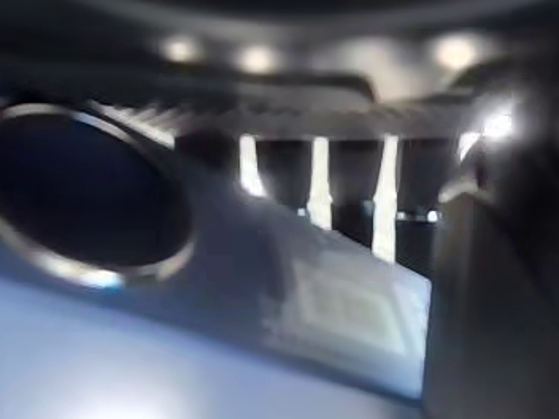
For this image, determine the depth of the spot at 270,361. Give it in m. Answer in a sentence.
The camera sees the spot at 270,361 at a depth of 0.061 m.
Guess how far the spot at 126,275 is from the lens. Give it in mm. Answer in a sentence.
Relative to the camera, the spot at 126,275 sits at a depth of 57 mm.
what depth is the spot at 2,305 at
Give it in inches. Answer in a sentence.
The depth of the spot at 2,305 is 2.0 in.
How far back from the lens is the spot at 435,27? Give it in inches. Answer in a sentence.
The spot at 435,27 has a depth from the camera of 1.9 in.
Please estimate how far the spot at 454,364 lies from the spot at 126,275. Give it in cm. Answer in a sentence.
The real-world distance between the spot at 454,364 and the spot at 126,275 is approximately 4.4 cm.
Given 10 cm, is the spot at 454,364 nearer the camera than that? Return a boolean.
True
